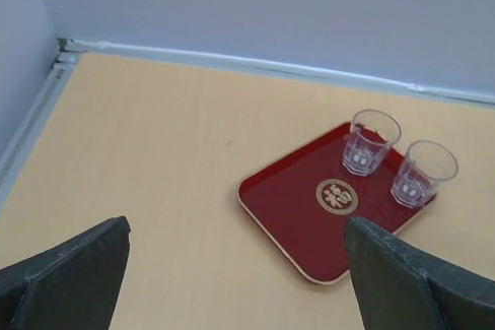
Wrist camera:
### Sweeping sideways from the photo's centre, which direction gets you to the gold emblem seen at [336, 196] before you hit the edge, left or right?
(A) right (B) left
A

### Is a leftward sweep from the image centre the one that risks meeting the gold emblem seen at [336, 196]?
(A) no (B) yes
A

